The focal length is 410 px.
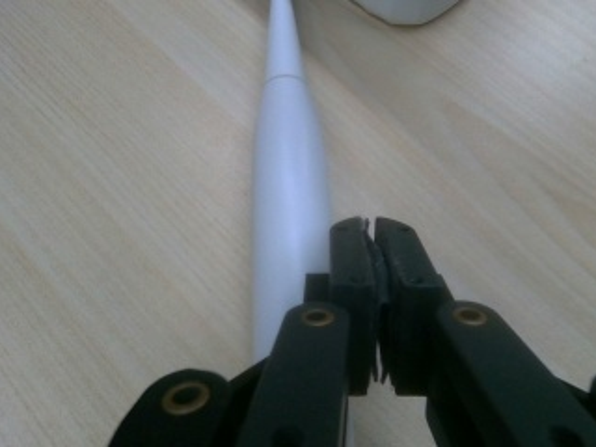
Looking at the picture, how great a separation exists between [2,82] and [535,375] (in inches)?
7.61

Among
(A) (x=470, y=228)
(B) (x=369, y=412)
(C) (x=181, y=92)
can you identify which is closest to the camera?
(B) (x=369, y=412)

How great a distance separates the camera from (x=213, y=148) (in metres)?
0.150

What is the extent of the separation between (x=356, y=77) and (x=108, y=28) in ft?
0.338

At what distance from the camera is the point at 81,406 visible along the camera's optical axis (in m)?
0.118

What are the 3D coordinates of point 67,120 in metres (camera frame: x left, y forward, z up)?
(0.084, 0.154, 0.038)

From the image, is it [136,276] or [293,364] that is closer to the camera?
[293,364]

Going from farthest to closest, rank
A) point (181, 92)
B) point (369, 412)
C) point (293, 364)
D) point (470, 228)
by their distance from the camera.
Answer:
1. point (181, 92)
2. point (470, 228)
3. point (369, 412)
4. point (293, 364)

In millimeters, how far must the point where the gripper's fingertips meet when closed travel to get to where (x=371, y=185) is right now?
41

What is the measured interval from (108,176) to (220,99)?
0.161 feet

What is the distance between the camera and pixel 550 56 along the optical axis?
167mm

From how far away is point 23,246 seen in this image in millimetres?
136

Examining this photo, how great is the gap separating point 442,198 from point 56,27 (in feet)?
0.549

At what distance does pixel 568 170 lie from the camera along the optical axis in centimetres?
14.7

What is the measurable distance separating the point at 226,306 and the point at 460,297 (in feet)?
0.249

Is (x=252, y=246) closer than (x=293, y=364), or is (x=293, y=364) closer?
(x=293, y=364)

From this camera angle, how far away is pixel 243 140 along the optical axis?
0.495 ft

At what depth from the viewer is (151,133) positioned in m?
0.152

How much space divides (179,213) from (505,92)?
0.137 m

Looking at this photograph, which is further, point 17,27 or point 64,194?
point 17,27

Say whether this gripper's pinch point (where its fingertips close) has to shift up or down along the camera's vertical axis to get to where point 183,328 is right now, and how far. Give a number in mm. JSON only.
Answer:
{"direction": "down", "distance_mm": 24}

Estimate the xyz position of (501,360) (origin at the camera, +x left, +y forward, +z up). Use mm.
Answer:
(-30, 58, -20)

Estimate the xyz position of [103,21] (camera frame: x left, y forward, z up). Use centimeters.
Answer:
(7.9, 17.2, 8.3)

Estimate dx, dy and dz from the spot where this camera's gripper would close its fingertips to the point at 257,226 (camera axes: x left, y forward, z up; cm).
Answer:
(3.1, 2.0, 0.8)

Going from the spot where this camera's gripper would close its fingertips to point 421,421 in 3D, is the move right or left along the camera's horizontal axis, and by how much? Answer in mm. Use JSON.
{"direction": "right", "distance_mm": 18}

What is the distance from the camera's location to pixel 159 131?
152 mm

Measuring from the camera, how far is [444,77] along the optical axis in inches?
6.39
